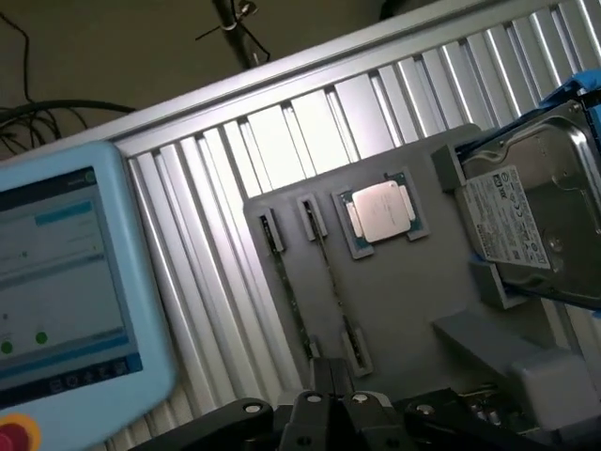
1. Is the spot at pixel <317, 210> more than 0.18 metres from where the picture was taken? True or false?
True
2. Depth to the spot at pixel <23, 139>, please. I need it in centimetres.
Approximately 126 centimetres
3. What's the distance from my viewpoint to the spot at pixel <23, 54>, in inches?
Approximately 49 inches
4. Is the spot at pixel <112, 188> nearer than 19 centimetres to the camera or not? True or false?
False
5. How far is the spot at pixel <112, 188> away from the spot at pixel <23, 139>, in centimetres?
Approximately 130 centimetres
